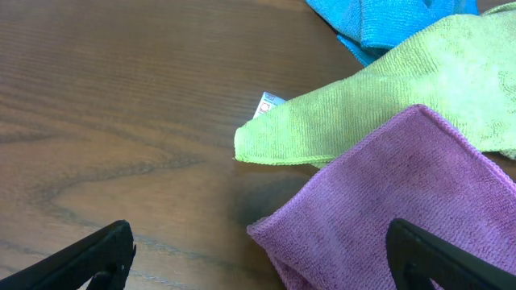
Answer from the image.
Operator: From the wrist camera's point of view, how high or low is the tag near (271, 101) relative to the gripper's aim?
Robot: Should be 13 mm up.
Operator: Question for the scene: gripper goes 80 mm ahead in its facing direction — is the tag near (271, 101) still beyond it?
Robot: Yes
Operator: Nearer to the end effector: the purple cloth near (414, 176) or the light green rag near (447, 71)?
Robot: The purple cloth is nearest.
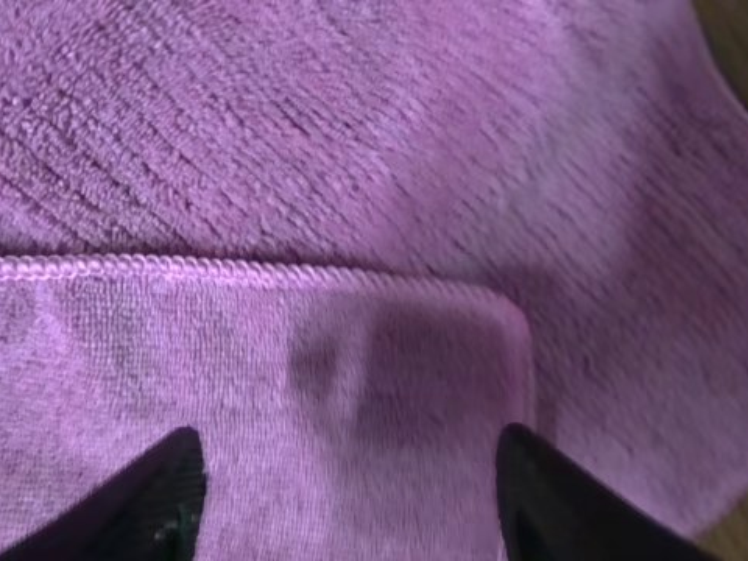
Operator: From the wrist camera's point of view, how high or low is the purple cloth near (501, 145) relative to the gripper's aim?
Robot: Should be 50 mm up.
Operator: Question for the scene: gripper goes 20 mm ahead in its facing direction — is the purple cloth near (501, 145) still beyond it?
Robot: Yes
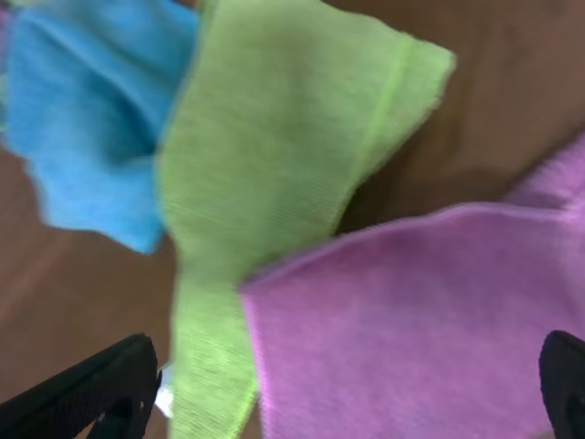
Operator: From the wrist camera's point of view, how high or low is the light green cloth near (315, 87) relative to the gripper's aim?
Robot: Should be 47 mm up.
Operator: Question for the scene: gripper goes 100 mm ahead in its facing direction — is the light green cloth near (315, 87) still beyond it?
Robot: Yes
